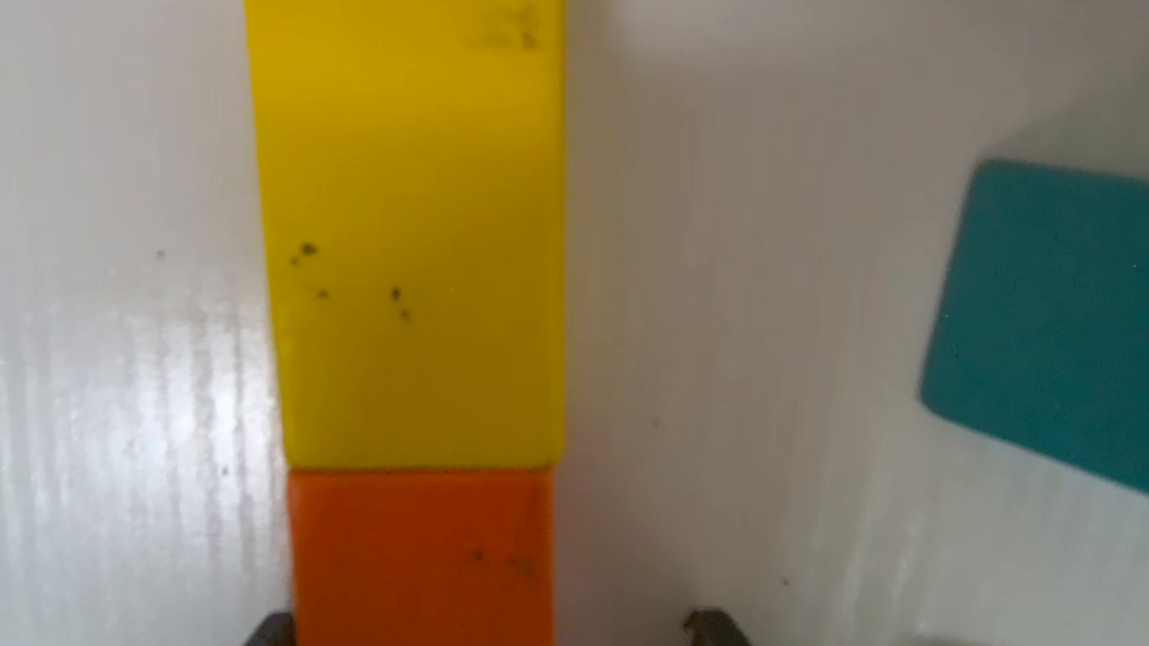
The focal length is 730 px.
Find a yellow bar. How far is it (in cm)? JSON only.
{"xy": [416, 344], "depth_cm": 7.6}
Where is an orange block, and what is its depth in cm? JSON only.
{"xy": [423, 552], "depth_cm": 8.1}
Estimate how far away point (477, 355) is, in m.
0.076
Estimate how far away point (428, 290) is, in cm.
7.4
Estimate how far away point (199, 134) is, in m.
0.086
